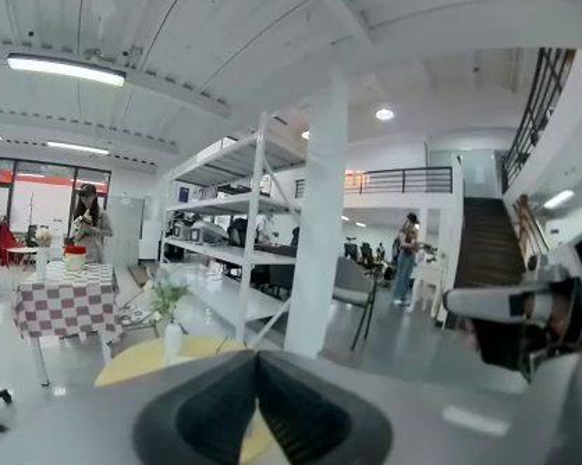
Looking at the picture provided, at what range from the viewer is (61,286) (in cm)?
77.9

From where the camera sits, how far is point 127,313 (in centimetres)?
123.7

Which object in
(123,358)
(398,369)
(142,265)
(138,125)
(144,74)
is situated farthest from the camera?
(142,265)

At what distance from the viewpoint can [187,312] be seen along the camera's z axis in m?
2.191

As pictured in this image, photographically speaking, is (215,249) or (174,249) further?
(174,249)

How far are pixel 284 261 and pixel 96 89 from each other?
10.498ft

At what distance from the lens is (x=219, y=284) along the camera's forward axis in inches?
81.43

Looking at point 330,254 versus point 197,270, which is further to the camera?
point 197,270

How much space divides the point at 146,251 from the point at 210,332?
13.005ft

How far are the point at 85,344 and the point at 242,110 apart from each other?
10.134 ft

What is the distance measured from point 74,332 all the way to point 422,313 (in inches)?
160.24

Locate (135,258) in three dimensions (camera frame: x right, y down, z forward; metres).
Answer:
(-3.855, 0.616, 4.312)

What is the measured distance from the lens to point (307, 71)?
1.715 m

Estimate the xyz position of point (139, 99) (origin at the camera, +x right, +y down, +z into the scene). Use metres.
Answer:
(-1.971, -1.893, 2.151)

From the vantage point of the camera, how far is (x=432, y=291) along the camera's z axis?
9.981ft

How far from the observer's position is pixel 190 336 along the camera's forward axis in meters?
0.753

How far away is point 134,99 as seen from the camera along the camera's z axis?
6.961 ft

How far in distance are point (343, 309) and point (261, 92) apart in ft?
9.786

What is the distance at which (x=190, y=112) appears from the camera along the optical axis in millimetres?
2642

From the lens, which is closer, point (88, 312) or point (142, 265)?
point (88, 312)

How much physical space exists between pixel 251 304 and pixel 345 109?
1804 mm

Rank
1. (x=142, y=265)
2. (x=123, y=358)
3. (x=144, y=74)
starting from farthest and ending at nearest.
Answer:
(x=142, y=265)
(x=144, y=74)
(x=123, y=358)

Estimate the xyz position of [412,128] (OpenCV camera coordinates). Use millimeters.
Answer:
(4096, -3407, 6336)
